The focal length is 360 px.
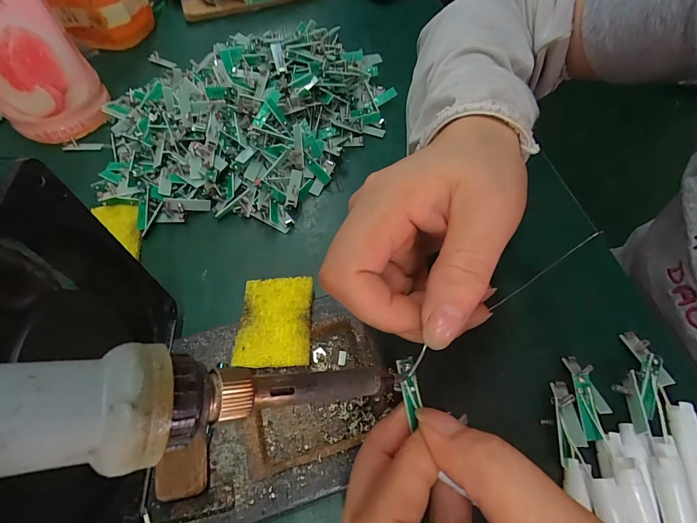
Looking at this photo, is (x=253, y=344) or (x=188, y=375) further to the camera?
(x=253, y=344)

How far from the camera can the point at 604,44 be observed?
243 millimetres

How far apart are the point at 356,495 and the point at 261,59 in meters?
0.31

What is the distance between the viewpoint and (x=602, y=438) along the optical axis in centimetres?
18.0

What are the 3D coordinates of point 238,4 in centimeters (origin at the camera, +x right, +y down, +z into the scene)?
(-13.2, -30.7, 43.4)

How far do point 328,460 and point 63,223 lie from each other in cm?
15.4

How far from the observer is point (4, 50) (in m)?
0.26

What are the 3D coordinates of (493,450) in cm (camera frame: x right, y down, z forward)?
(4.4, 5.7, 11.0)

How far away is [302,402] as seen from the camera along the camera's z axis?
198 millimetres

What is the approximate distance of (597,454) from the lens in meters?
0.18

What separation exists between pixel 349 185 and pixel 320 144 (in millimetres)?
39

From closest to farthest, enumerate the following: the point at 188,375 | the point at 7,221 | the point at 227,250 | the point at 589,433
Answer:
the point at 188,375 < the point at 7,221 < the point at 589,433 < the point at 227,250

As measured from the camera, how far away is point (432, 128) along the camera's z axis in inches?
7.62

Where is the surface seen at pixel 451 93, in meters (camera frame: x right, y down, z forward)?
(0.055, -0.089, 0.193)

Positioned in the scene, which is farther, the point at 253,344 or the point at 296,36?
the point at 296,36

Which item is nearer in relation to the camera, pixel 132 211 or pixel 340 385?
pixel 340 385

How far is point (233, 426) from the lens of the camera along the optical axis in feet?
0.61

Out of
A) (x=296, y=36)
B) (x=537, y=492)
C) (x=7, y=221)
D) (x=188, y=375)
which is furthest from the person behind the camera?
(x=296, y=36)

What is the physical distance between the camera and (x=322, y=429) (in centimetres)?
19.2

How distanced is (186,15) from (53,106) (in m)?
0.21

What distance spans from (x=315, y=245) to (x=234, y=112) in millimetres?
118

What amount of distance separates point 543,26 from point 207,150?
0.26 meters

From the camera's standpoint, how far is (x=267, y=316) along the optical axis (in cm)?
21.1
